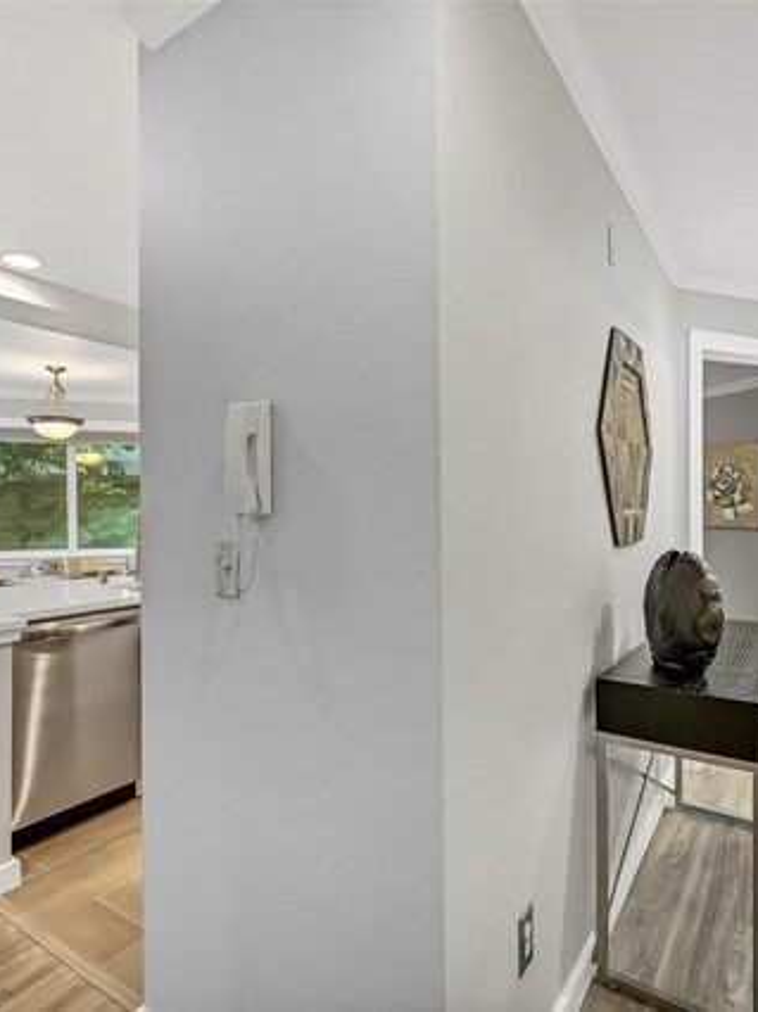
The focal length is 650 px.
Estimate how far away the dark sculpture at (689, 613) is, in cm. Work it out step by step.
Endpoints: (684, 550), (684, 678)
True size ≈ 35.6 cm
Apparent size = 678 - 550 = 128 px
Depth = focal length × true size / apparent size = 650 × 35.6 / 128 = 180.8 cm
